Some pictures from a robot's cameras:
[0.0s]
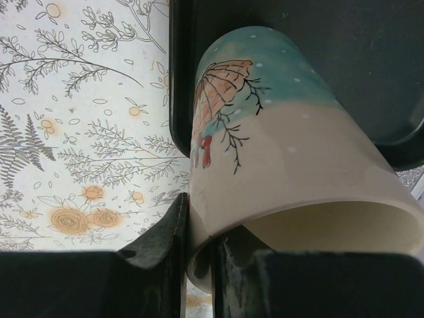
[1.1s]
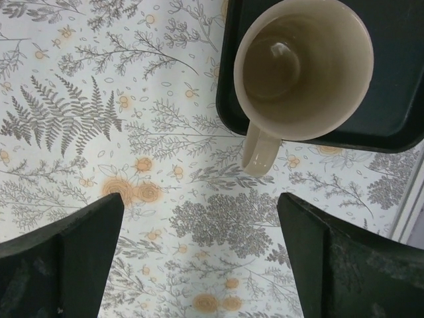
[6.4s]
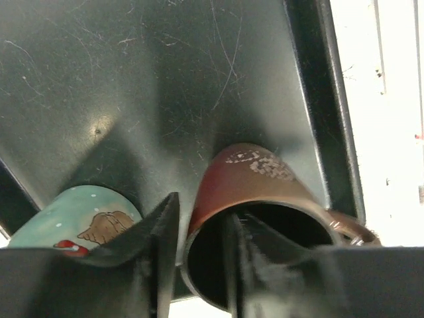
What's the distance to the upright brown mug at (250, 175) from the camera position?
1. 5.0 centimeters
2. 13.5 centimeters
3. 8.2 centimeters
2. 13.5 centimeters
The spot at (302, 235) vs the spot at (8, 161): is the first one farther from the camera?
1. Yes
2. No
2. No
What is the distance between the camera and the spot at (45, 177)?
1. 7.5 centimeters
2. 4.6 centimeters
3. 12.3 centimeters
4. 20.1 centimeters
4. 20.1 centimeters
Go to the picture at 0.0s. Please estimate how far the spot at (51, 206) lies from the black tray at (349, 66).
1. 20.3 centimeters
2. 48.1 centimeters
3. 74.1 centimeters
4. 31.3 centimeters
4. 31.3 centimeters
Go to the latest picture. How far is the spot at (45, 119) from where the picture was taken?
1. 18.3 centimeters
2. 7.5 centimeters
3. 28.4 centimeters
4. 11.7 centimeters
1. 18.3 centimeters
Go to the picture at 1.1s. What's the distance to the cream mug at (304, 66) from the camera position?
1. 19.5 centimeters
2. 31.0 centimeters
2. 31.0 centimeters
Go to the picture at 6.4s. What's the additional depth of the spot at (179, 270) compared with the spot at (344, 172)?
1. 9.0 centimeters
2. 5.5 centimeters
2. 5.5 centimeters
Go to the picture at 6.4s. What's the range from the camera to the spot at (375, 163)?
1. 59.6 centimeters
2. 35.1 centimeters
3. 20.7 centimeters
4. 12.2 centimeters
3. 20.7 centimeters
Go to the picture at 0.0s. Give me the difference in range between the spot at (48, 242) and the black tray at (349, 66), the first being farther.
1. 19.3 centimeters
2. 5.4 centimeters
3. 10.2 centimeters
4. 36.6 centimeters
3. 10.2 centimeters
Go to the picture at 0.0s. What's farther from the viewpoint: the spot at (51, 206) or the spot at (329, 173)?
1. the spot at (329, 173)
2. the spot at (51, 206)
2. the spot at (51, 206)
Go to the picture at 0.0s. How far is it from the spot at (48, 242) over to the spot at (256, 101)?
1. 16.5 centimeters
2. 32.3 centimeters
2. 32.3 centimeters
